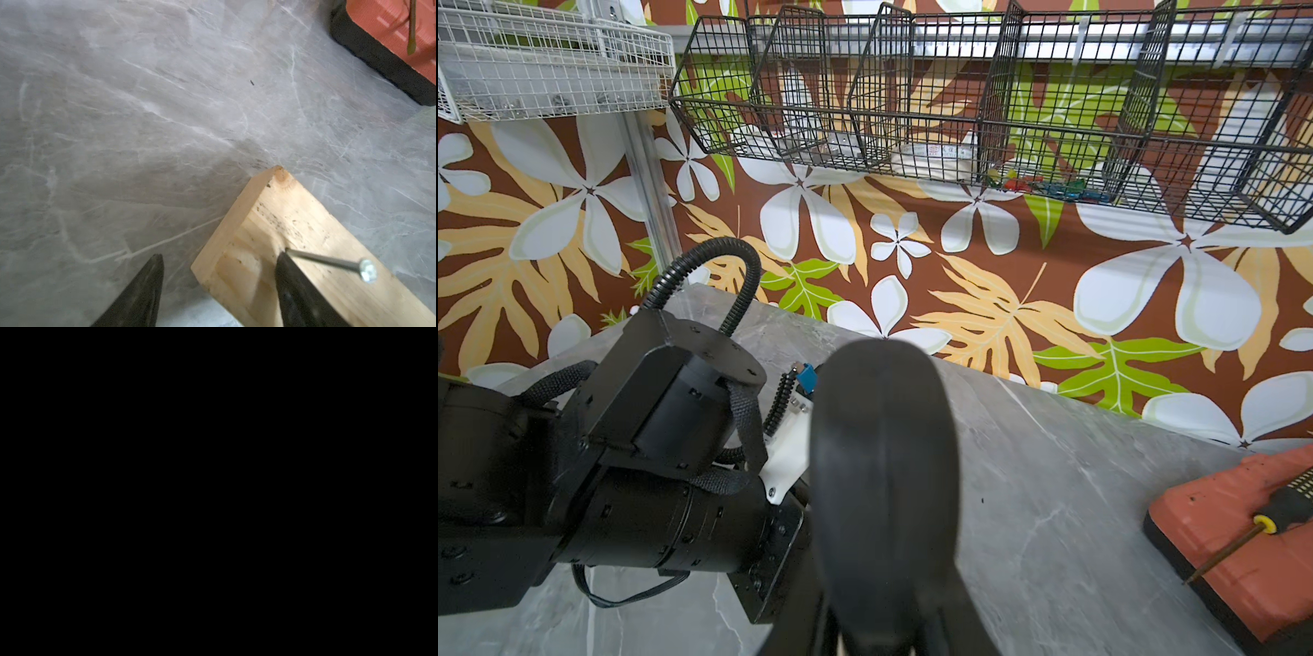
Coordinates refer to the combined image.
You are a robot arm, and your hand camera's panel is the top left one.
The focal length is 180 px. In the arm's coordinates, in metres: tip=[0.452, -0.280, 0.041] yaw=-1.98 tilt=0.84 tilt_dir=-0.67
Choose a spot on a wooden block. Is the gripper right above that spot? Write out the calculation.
Wooden block: pixel (283, 214)
Where the gripper would land: (218, 265)
Gap right in the picture ≈ 0.036 m
Gap up in the picture ≈ 0.024 m
Picture right, in the arm's axes = (cos(yaw), sin(yaw)) = (cos(-1.98), sin(-1.98)) = (-0.398, -0.917)
Picture up, in the arm's axes = (-sin(yaw), cos(yaw)) = (0.917, -0.398)
Move = gap right × picture right + gap up × picture up = 0.036 × (-0.398, -0.917) + 0.024 × (0.917, -0.398) = (0.008, -0.043) m
New position = tip + move = (0.452, -0.280) + (0.008, -0.043) = (0.460, -0.323) m
Distance to move = √(0.008² + (-0.043)²) = 0.044 m
Lined up (within 0.02 m)? 0.044 ≥ 0.02, so no
